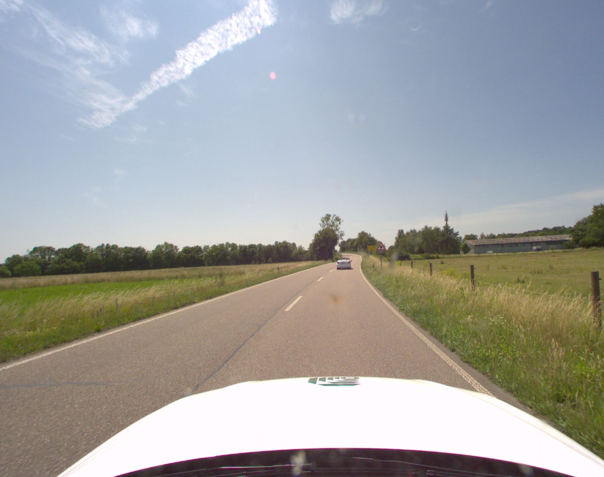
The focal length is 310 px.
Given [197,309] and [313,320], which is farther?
[197,309]

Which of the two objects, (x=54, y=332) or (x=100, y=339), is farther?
(x=54, y=332)

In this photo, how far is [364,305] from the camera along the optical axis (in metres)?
9.94

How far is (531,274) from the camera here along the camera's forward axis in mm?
22381

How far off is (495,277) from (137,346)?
23397mm

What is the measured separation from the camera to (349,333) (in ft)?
20.7

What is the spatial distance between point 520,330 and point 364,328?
301 cm

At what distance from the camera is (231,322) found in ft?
25.6

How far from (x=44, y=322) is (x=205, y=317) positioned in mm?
3520

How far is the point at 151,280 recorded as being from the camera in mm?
46863

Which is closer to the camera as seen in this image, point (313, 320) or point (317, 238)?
point (313, 320)

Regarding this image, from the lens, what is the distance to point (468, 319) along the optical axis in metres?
5.50

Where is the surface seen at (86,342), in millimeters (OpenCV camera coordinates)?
(-4028, 1957, 6205)

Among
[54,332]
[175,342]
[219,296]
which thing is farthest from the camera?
[219,296]

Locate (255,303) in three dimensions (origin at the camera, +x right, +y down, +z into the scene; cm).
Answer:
(-157, 226, 1098)

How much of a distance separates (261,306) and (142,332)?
400 centimetres

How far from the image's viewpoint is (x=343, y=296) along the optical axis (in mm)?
12274

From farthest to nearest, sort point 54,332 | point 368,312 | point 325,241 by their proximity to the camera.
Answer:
1. point 325,241
2. point 368,312
3. point 54,332

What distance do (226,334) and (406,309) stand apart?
4.70 m

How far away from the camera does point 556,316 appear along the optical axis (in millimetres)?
5162

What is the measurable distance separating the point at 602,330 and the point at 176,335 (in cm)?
758

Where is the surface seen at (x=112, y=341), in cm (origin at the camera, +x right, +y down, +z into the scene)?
(-352, 193, 612)

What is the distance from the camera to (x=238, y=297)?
1298 cm
